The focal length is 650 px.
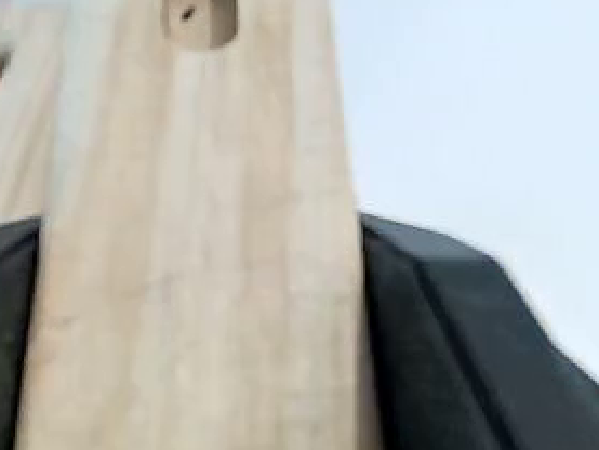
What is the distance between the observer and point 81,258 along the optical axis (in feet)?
0.263

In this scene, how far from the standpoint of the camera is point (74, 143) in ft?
0.288

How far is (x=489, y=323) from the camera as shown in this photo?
0.068 m

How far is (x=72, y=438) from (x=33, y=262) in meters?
0.023

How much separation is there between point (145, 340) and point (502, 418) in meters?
0.039

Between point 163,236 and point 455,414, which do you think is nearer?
point 455,414

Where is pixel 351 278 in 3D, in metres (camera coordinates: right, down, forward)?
(0.006, 0.007, 0.085)

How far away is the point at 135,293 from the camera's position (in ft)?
0.260

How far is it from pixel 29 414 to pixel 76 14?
0.202 feet

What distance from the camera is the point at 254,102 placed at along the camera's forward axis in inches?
3.77

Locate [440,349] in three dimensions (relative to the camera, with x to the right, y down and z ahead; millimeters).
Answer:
(13, 12, 67)

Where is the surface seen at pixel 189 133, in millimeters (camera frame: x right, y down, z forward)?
(-16, -13, 92)

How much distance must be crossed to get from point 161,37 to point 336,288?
0.047 meters

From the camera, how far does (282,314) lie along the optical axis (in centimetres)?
8.1

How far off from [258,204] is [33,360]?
1.38 inches

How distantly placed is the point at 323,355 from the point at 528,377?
2.4cm

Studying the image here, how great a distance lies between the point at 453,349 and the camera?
2.58 inches

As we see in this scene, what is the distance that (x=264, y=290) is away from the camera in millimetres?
82

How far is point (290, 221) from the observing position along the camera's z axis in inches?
3.44
